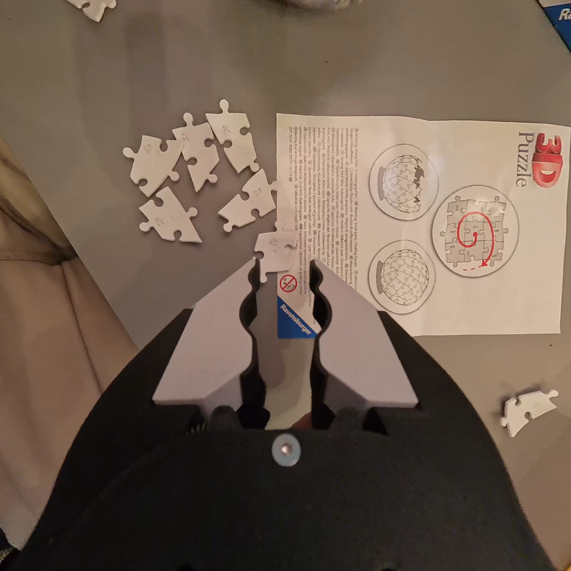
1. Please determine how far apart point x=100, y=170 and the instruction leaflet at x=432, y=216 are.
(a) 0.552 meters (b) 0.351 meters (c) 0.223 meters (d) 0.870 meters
(c)
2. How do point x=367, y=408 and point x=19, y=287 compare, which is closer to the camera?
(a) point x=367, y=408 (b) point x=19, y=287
(a)
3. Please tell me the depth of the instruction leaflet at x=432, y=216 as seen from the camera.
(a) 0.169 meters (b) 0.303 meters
(a)
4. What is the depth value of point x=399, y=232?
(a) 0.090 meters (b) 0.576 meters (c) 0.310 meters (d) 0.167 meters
(d)
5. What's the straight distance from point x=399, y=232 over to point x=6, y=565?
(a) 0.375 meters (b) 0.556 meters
(a)
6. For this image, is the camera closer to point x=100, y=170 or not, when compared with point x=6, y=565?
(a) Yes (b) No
(a)
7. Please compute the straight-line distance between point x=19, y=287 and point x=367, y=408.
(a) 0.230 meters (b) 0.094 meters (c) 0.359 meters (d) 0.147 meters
(a)
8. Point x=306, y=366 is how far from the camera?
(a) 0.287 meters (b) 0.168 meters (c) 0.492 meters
(b)
